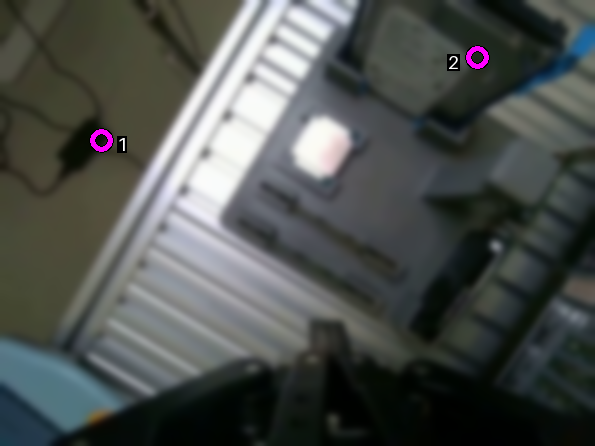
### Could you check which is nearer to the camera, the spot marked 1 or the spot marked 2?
The spot marked 2

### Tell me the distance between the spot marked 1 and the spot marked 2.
1.25 m

